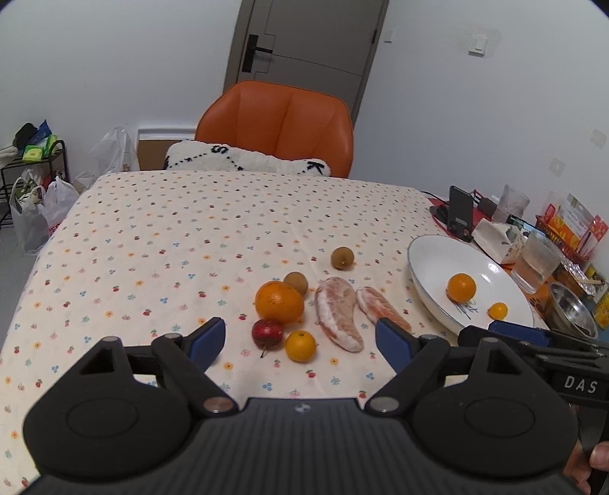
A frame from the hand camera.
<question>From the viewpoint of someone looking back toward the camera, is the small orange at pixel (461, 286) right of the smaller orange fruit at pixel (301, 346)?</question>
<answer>no</answer>
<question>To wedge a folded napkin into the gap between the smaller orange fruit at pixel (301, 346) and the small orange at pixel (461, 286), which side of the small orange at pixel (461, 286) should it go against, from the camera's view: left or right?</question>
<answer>left</answer>
